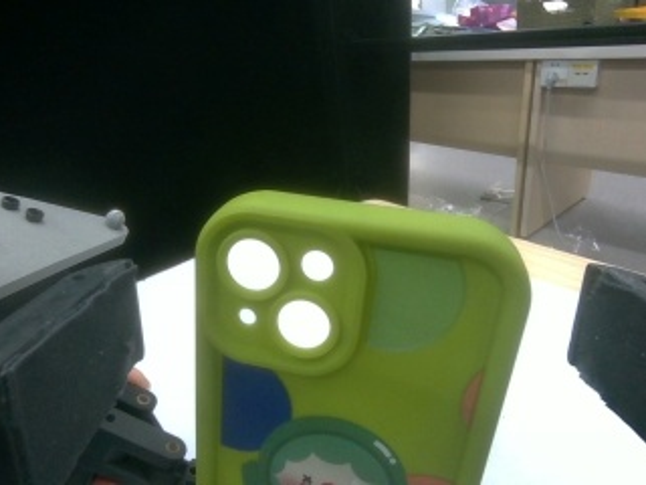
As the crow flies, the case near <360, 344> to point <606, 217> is eighty-four inches.
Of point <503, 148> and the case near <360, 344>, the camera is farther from point <503, 148>.
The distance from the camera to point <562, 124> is sixty inches.
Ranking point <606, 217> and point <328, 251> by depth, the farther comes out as point <606, 217>.
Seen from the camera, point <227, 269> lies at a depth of four inches.
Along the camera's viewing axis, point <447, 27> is seventy-three inches out.
